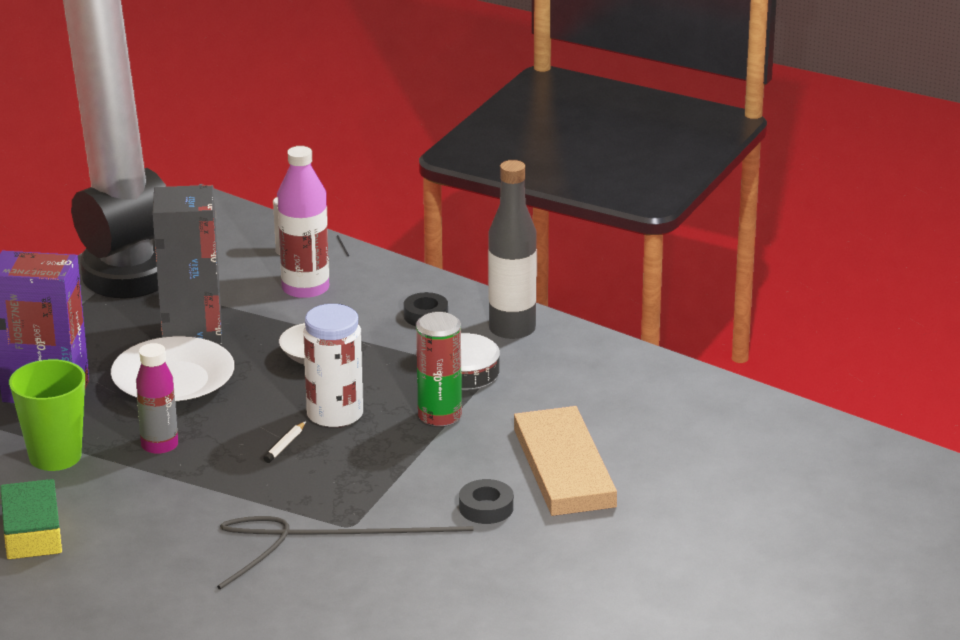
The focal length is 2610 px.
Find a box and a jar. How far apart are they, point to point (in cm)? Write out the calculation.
Box: pixel (565, 461), depth ≈ 303.3 cm
Jar: pixel (333, 365), depth ≈ 308.6 cm
Gap across the image ≈ 29.4 cm
Depth gap = 308.6 − 303.3 = 5.3 cm
Straight-line distance = √(gap across the image² + depth gap²) = √(29.4² + 5.3²) = 29.9 cm
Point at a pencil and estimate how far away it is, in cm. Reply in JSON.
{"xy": [283, 443], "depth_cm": 309.3}
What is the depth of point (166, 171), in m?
5.032
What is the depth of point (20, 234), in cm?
481.9
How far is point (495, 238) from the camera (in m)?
3.251
